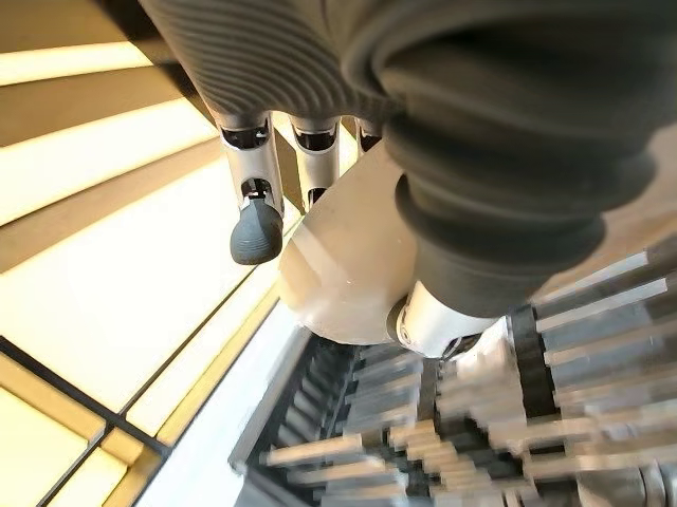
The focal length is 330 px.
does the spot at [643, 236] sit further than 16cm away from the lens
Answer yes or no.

no

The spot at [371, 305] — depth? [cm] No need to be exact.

12cm

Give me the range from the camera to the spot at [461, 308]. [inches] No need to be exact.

3in

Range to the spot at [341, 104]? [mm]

83mm

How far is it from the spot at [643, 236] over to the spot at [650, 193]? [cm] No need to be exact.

2cm

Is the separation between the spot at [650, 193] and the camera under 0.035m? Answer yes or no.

no

